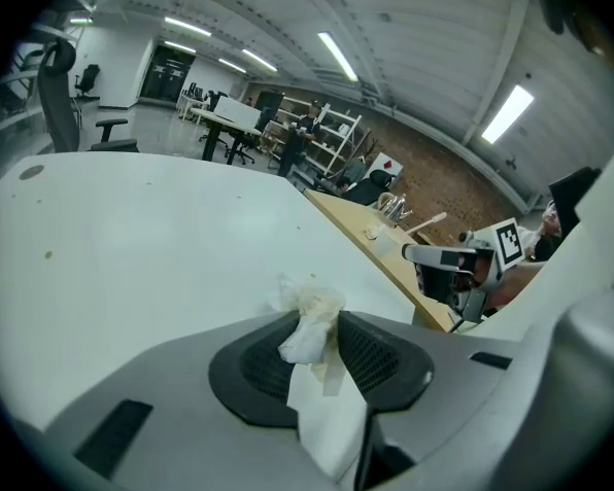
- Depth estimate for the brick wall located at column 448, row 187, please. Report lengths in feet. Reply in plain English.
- The camera sees the brick wall located at column 448, row 187 at a depth of 7.6 ft.
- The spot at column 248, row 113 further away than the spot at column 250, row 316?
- Yes
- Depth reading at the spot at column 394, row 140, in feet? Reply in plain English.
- In camera coordinates, the spot at column 394, row 140 has a depth of 9.0 ft.
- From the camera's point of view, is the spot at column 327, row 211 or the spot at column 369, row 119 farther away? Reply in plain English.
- Of the spot at column 369, row 119 and the spot at column 327, row 211, the camera is farther from the spot at column 369, row 119.
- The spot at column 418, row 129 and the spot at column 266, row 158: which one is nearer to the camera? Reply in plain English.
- Measured from the camera, the closer of the spot at column 418, row 129 and the spot at column 266, row 158 is the spot at column 418, row 129.
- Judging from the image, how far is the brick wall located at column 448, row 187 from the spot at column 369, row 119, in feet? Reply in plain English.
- The distance separating the brick wall located at column 448, row 187 and the spot at column 369, row 119 is roughly 7.9 ft.
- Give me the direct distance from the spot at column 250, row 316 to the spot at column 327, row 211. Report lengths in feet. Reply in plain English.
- The spot at column 250, row 316 and the spot at column 327, row 211 sit about 1.6 ft from each other.
